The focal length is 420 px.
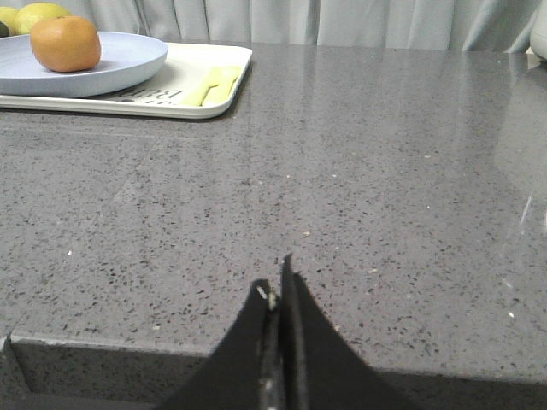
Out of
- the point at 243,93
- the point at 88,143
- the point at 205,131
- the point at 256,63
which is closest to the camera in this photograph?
the point at 88,143

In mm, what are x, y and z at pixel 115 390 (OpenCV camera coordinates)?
(-68, 86, 187)

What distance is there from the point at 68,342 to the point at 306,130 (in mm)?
265

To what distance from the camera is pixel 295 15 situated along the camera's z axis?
700mm

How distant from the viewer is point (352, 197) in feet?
0.933

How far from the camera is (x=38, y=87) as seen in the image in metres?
0.390

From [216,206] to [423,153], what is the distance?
0.601ft

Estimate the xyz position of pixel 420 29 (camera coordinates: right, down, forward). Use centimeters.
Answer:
(24.0, -26.5, 67.9)

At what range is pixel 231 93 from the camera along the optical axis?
0.424m

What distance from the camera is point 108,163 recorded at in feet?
1.038

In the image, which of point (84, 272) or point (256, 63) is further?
point (256, 63)

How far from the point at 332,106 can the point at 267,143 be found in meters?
0.119

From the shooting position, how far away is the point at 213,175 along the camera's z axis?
305 mm

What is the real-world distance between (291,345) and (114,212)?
206 mm

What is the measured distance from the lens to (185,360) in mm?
177

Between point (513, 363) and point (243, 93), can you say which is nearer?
point (513, 363)

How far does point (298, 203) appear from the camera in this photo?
27.6cm
